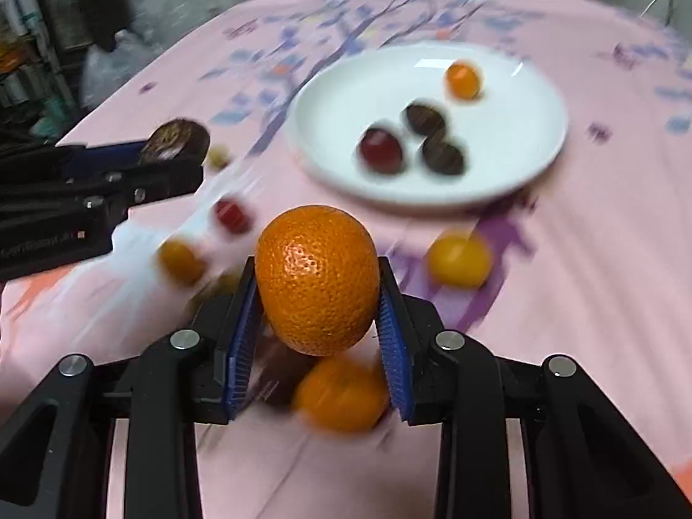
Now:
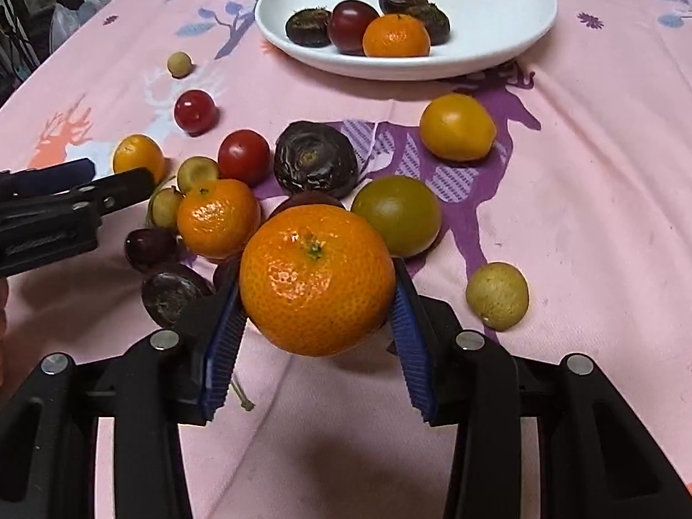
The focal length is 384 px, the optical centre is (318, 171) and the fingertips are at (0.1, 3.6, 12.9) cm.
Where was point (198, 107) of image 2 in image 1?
[232, 216]
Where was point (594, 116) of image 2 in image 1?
[584, 240]
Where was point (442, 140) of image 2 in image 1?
[445, 270]
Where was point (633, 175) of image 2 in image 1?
[611, 297]
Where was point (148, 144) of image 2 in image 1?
[184, 249]
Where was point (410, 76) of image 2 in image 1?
[423, 208]
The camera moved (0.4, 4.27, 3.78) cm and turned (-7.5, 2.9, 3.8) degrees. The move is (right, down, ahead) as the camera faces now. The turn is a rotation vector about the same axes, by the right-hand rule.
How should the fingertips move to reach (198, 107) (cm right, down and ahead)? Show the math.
Same point in image 1: (232, 216)
Lens distortion: small
Corrected for the turn = (232, 216) rotated by (7.5, -2.9, -3.8) degrees = (214, 172)
Parallax in y = 172 - 107 = 65 px
Pixels from centre = 172 - 171 = 1 px
Depth = (focal length · move down - pixels from centre · move ahead) / parallax = (384 · 4.27 - 1 · 3.78) / 65 = (1639.68 - 3.78) / 65 = 1635.9 / 65 = 25.2 cm
Right of the camera ≈ -8.3 cm
Down from the camera ≈ -4.4 cm
Offset = (right, down, depth) - fingertips = (-8.3, -4.4, 25.2) - (0.1, 3.6, 12.9) = (-8.4, -8.0, 12.3) cm
Would the fingertips close on that exact spot? no
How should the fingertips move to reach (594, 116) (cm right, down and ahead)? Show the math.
Same point in image 1: (584, 240)
Lens distortion: too large to triangulate
Depth ≈ 18.9 cm
Right of the camera ≈ 16.9 cm
Down from the camera ≈ -3.4 cm
Offset = (right, down, depth) - fingertips = (16.9, -3.4, 18.9) - (0.1, 3.6, 12.9) = (16.8, -7.0, 6.0) cm
Would the fingertips close on that exact spot? no
